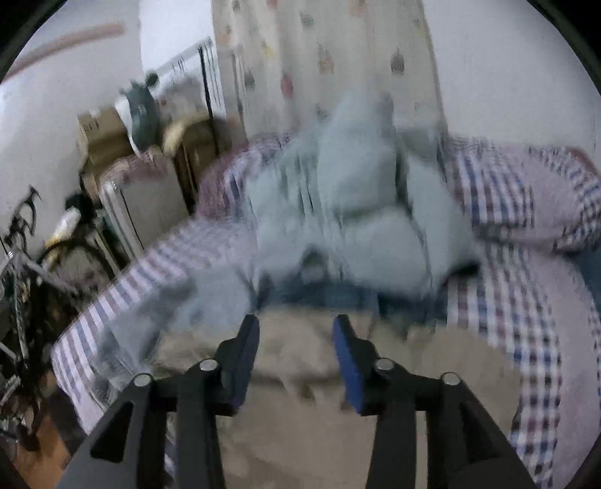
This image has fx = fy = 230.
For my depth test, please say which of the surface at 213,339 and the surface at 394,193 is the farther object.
That's the surface at 394,193.
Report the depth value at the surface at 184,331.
Its depth is about 36.5 centimeters.
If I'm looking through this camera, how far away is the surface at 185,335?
It's roughly 33.4 centimeters from the lens.
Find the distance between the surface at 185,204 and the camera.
Maybe 120.3 centimeters.
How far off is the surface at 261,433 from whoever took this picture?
22.4 centimeters.
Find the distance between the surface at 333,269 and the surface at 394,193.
About 19.4 centimeters.
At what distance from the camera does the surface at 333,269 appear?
Looks like 46.0 centimeters.
